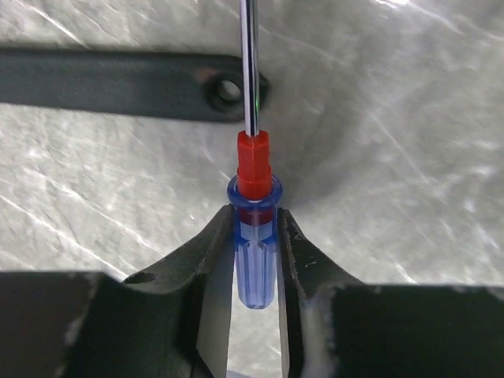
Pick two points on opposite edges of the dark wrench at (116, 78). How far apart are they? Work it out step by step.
Real span ≈ 2.2 cm
Edges: (115, 113), (118, 50)
Span in pixels = √((118 − 115)² + (113 − 50)²) = 63 px
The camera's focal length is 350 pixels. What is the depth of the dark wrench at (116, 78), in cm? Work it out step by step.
Distance from the camera = focal length × real span ÷ span in pixels = 350 × 2.2 ÷ 63 = 12.2 cm
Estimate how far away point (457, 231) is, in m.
0.153
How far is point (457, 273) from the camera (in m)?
0.173
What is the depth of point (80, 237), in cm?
18.6
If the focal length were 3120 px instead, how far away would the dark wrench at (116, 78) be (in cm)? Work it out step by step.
Distance from the camera = focal length × real span ÷ span in pixels = 3120 × 2.2 ÷ 63 = 109.0 cm
